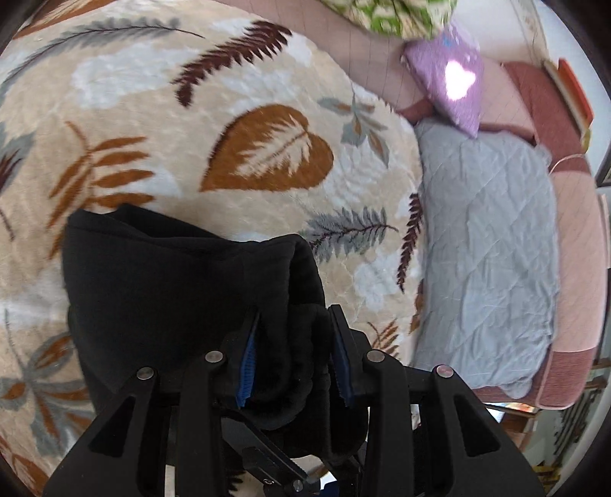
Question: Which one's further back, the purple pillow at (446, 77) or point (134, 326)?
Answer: The purple pillow at (446, 77) is the farther one.

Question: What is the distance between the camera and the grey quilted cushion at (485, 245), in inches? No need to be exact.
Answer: Its depth is about 13 inches.

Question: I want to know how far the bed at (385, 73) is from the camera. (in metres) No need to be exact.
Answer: I'd estimate 0.31 metres.

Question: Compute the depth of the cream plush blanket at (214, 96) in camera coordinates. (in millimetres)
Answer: Around 186 millimetres.

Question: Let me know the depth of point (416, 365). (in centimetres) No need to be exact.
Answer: Maybe 38 centimetres.

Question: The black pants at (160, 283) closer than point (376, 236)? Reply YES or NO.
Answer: YES

